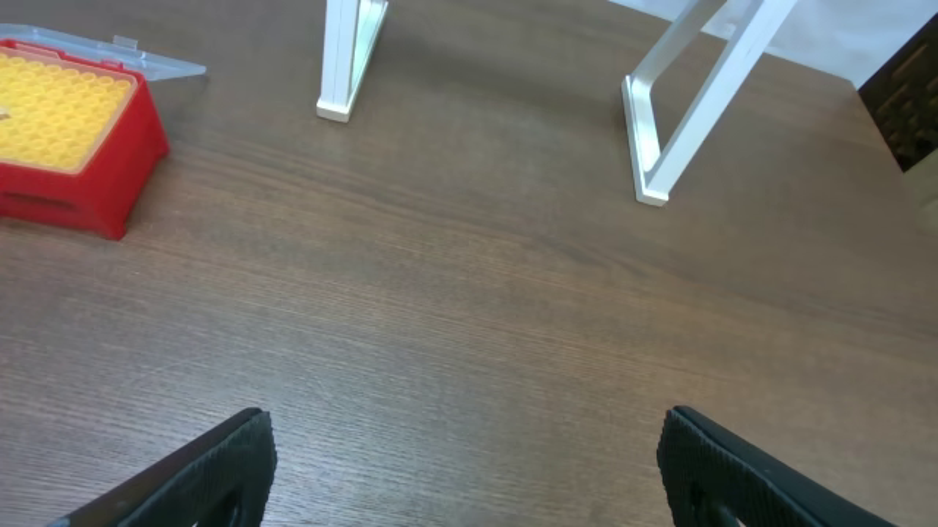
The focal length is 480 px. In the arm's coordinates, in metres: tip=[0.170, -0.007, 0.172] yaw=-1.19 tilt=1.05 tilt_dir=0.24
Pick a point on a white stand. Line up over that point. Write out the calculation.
White stand: at (660, 166)
Where the gripper would land: (381, 496)
Offset right in the image ~ 0.203 m
Offset up in the image ~ 0.259 m
Image right, in the arm's axes = (cos(yaw), sin(yaw)) = (cos(-1.19), sin(-1.19)) = (0.372, -0.928)
Image up, in the arm's axes = (-sin(yaw), cos(yaw)) = (0.928, 0.372)
Move = offset right * image right + offset up * image up = 0.203 * (0.372, -0.928) + 0.259 * (0.928, 0.372) = (0.316, -0.092) m
Target = tip + move = (0.170, -0.007) + (0.316, -0.092) = (0.486, -0.099) m
Distance to move = sqrt(0.316**2 + (-0.092)**2) = 0.329 m
Lined up before the move (within 0.02 m)? 0.329 >= 0.02, so no
